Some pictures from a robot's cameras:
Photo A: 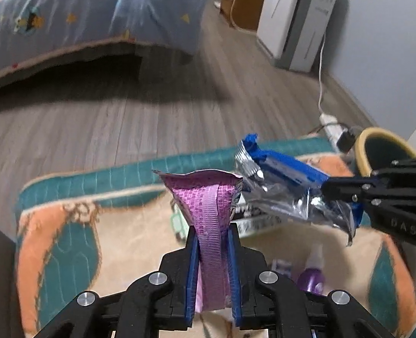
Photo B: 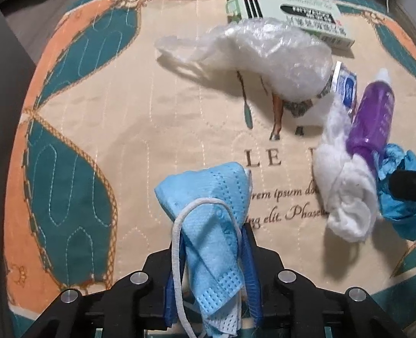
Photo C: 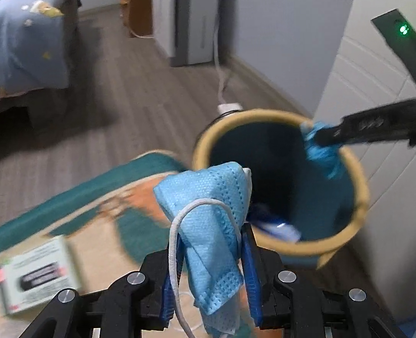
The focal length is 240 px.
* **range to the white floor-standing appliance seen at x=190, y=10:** 0.893m.
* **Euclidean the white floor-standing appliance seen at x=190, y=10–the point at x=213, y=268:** 1.105m.
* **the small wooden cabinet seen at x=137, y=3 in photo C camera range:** 1.243m.
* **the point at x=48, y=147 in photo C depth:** 0.682m.
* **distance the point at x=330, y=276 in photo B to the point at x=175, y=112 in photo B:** 0.160m.
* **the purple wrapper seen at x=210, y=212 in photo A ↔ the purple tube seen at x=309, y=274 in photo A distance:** 0.181m.
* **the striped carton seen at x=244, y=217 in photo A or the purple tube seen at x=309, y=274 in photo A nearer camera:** The purple tube.
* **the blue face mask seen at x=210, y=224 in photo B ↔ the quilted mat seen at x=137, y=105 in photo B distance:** 0.115m.
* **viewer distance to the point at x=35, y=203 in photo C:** 0.535m.
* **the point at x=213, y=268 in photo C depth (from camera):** 0.095m.
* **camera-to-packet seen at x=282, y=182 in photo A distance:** 0.204m.
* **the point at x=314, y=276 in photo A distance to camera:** 0.221m.
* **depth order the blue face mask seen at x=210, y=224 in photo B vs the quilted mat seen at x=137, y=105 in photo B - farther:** The quilted mat.
